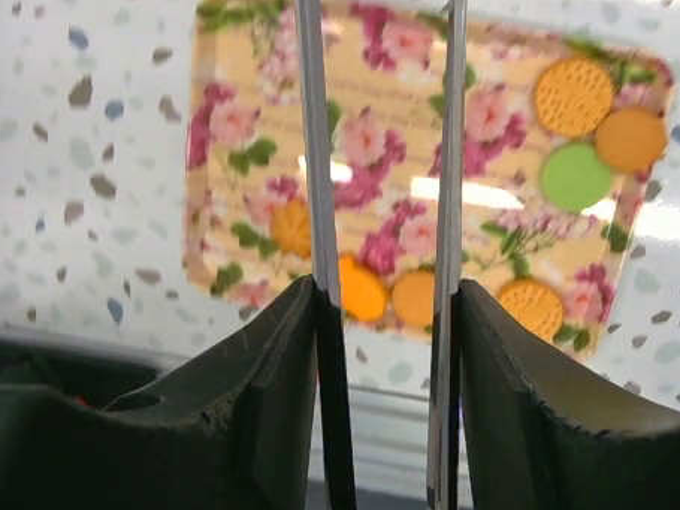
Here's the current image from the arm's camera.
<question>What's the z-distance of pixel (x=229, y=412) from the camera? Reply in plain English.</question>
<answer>Pixel (x=229, y=412) appears at a camera distance of 7.0 cm.</answer>
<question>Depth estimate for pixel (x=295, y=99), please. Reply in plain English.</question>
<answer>Pixel (x=295, y=99) appears at a camera distance of 38.3 cm.</answer>
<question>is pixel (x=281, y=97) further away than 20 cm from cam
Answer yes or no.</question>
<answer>yes</answer>
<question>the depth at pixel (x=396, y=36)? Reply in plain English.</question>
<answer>Along the camera's viewing axis, pixel (x=396, y=36) is 35.7 cm out.</answer>
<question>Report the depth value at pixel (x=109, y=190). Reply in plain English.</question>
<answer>Seen from the camera, pixel (x=109, y=190) lies at a depth of 44.0 cm.</answer>
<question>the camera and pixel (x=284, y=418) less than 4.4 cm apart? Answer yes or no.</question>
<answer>no</answer>
